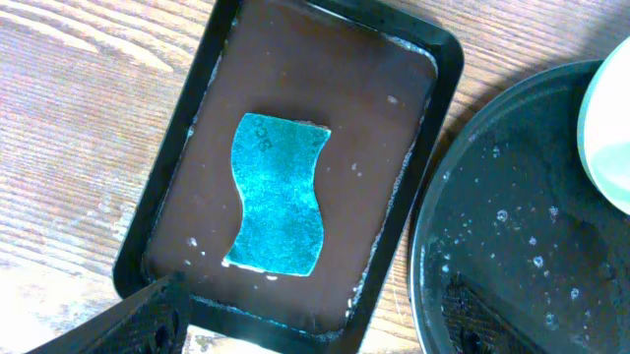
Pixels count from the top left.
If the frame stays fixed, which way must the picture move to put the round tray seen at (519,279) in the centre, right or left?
left

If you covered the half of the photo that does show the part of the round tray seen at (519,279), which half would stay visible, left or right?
left

